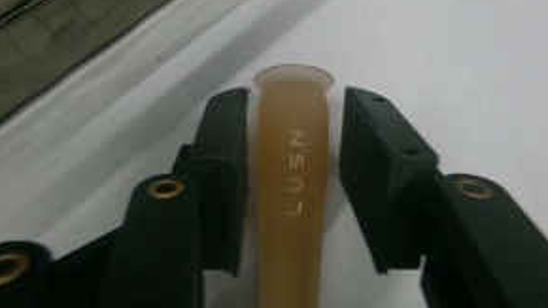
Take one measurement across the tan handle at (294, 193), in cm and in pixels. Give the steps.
True span ≈ 1.4 cm
Opposite edges: (257, 193), (325, 193)
Apparent span = 325 − 257 = 68 px
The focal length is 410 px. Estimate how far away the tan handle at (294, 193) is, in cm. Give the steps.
Distance = focal length × true span / apparent span = 410 × 1.4 / 68 = 8.4 cm
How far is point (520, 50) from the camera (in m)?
0.126
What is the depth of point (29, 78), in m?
0.105
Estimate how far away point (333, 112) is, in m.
0.102
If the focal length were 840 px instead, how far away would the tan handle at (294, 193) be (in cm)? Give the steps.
Distance = focal length × true span / apparent span = 840 × 1.4 / 68 = 17.3 cm
